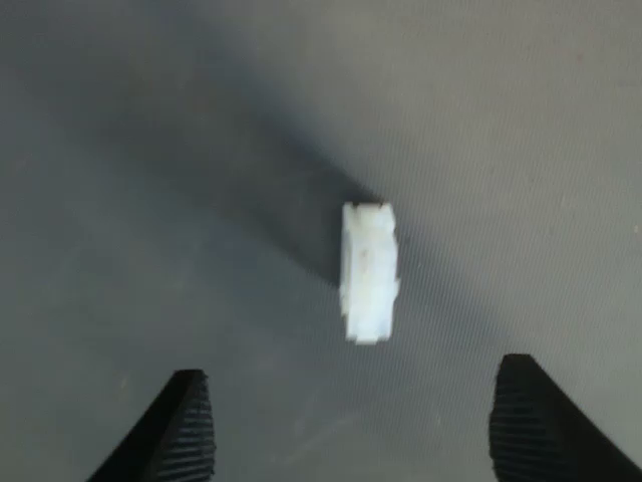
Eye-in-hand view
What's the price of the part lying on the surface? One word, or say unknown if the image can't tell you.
Unknown
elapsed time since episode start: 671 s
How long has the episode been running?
The episode has been running for 671 s.
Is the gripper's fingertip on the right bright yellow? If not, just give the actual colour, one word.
Black
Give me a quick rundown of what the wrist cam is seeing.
A small white, roughly rectangular piece sits alone near the middle of a plain grey surface, casting a soft shadow toward the upper left. Two dark ridged gripper fingertips poke in at the lower left and lower right, and neither is touching the piece.
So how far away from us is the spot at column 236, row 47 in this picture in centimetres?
14.8 centimeters.
